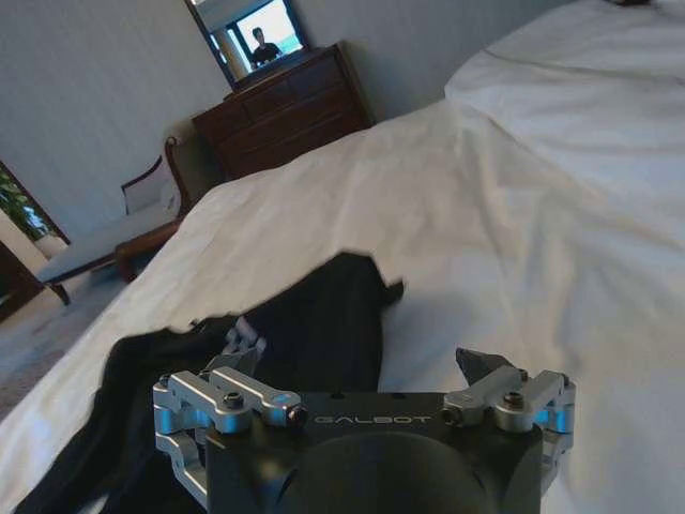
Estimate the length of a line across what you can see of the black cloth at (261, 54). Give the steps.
Real size ~ 22.2 cm
Edge pixels: (251, 59), (278, 48)
Apparent size = sqrt((278 - 251)**2 + (59 - 48)**2) = 29 px
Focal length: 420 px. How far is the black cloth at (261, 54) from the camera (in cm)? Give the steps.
Distance from the camera = focal length * real size / apparent size = 420 * 22.2 / 29 = 321.5 cm
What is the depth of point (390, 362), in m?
0.462
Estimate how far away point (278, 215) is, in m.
1.025
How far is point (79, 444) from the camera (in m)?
0.503
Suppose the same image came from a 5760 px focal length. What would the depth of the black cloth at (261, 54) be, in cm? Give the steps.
Distance from the camera = focal length * real size / apparent size = 5760 * 22.2 / 29 = 4409.4 cm
